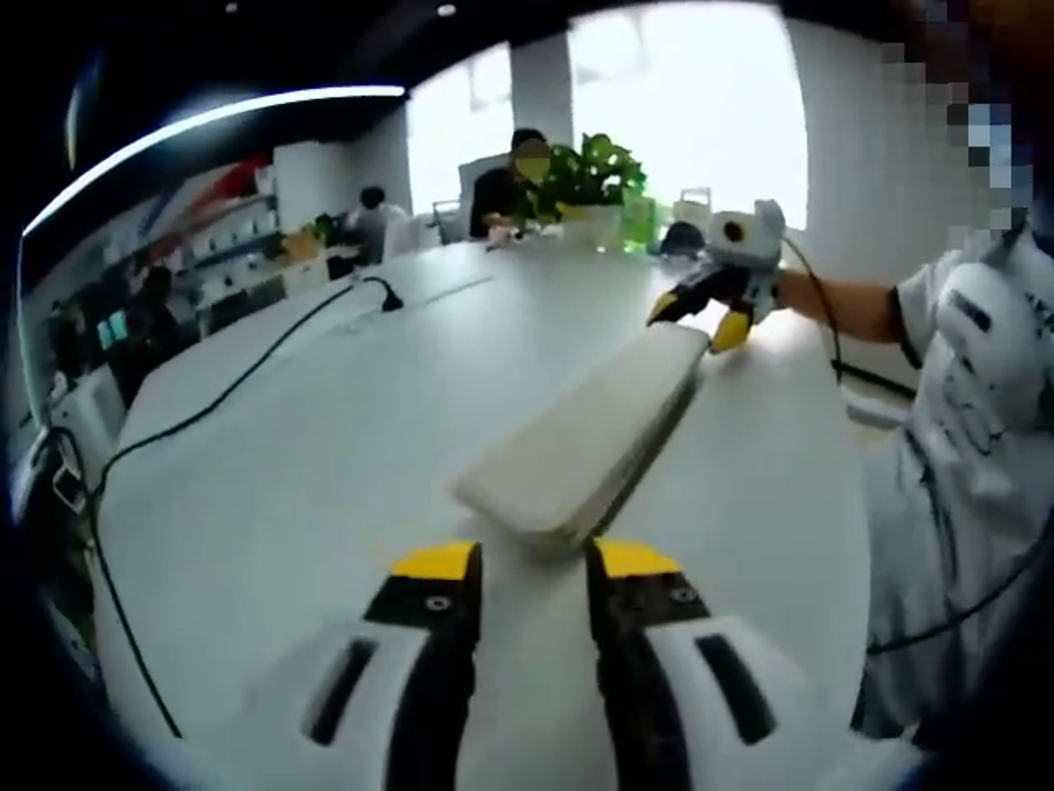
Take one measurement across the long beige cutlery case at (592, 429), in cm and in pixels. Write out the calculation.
Real size ≈ 6.6 cm
Opposite edges: (564, 394), (636, 484)
Apparent size = √((636 − 564)² + (484 − 394)²) = 115 px
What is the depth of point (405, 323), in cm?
43.4
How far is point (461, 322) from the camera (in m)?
0.422
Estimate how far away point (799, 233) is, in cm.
160.0
